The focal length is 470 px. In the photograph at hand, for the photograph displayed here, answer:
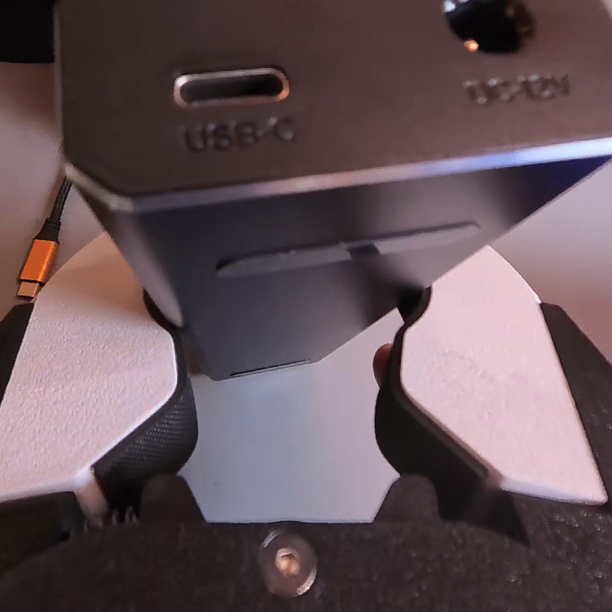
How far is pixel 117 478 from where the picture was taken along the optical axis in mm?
68

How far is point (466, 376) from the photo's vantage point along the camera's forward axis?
79 millimetres

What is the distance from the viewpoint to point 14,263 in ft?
0.694

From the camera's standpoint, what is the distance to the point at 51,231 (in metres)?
0.213

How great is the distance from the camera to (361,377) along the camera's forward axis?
20.2 centimetres

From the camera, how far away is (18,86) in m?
0.254

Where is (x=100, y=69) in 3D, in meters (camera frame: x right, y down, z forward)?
(-0.015, -0.018, 0.032)

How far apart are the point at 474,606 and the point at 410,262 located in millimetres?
37

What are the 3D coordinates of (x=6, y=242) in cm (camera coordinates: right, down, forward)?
(-14.3, -3.2, 21.5)

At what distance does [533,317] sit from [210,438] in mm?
135

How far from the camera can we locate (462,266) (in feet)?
0.333

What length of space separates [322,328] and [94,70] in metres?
0.077

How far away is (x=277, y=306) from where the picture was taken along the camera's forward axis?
0.070 meters

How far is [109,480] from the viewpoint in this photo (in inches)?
2.64

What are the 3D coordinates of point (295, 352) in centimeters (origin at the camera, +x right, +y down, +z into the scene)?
(-0.3, 1.1, 12.9)
